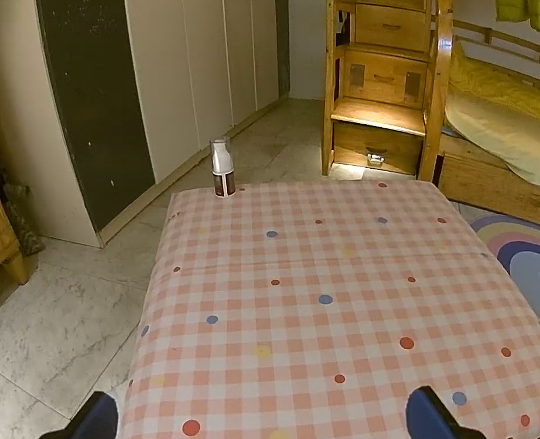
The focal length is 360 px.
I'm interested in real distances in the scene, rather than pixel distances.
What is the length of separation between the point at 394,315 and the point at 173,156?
1398 millimetres

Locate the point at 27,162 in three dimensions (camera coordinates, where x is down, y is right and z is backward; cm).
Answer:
(-25.5, -86.7, -109.8)

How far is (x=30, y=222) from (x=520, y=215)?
2.095 m

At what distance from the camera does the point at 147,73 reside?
1.299 meters

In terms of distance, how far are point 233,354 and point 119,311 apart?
0.763 metres

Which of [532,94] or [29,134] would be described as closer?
[29,134]

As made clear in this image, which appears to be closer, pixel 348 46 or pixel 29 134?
pixel 29 134

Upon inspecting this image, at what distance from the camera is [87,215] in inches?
45.25

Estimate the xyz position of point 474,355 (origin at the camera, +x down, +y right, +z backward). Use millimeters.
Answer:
(126, 208, -302)

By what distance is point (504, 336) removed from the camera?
1.048ft

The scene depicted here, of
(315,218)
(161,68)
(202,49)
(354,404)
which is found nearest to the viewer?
(354,404)

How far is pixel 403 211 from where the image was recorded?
537mm

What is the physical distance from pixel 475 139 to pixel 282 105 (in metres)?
1.696

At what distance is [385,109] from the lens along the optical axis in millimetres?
1625

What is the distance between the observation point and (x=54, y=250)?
1240 mm

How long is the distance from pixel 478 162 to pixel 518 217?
32.0cm

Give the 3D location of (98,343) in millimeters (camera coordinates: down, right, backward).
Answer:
(316, -466, -852)

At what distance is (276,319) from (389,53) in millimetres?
1661

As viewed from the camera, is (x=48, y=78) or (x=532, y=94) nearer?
(x=48, y=78)

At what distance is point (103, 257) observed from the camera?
3.867 feet

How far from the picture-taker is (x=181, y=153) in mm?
1635

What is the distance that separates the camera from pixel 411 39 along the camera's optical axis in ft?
5.885

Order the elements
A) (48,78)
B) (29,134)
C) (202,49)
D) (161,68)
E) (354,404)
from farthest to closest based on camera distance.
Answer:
(202,49) > (161,68) > (29,134) > (48,78) > (354,404)
